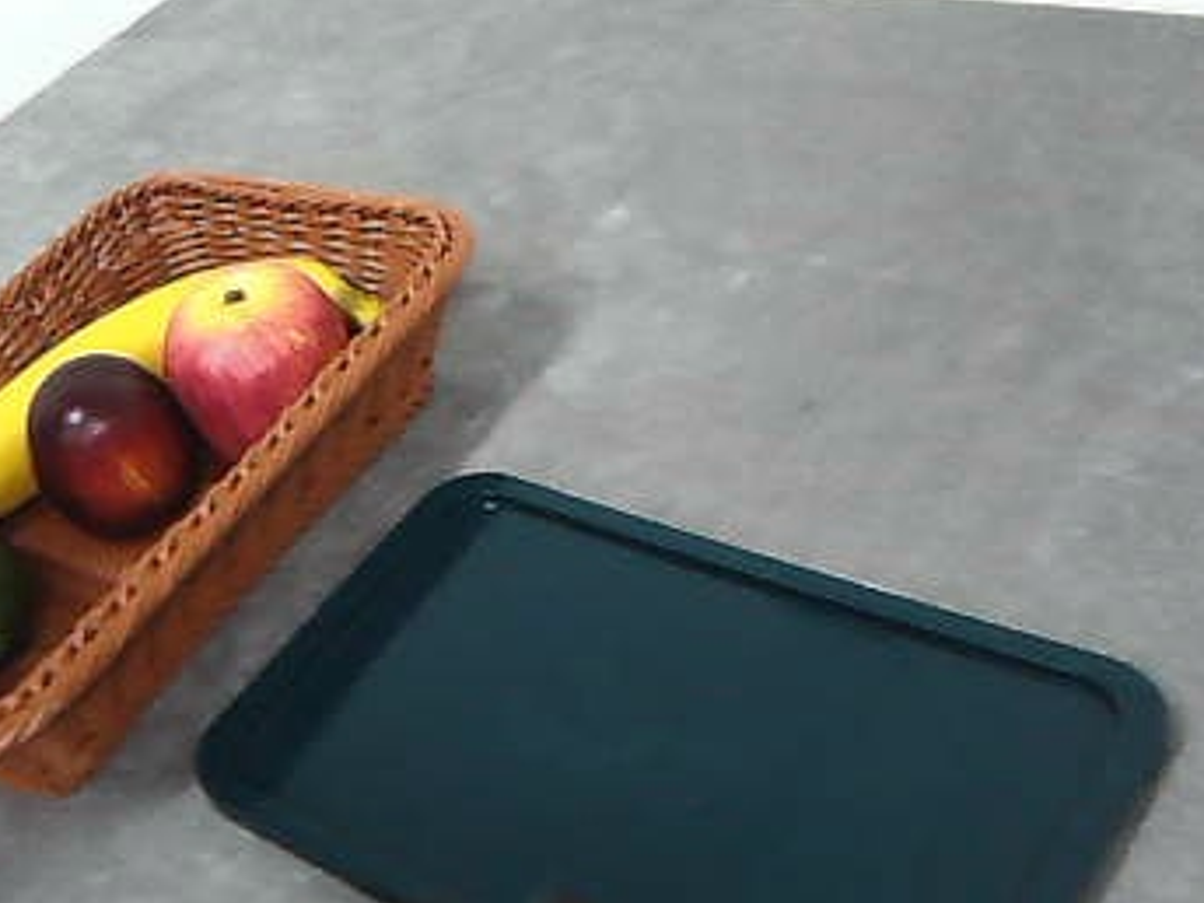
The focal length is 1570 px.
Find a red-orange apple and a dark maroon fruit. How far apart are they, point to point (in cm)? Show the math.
Red-orange apple: at (250, 355), depth ≈ 57.4 cm
Dark maroon fruit: at (110, 439), depth ≈ 57.2 cm
Gap in the image plane ≈ 5.9 cm
Depth gap = 57.4 - 57.2 = 0.2 cm
Straight-line distance = √(gap in the image plane² + depth gap²) = √(5.9² + 0.2²) = 5.9 cm
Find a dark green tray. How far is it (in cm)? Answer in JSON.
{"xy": [708, 785], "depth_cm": 46.8}
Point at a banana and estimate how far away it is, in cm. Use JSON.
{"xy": [5, 432], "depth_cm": 60.9}
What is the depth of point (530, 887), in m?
0.457
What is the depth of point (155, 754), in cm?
53.7
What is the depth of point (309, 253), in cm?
66.8
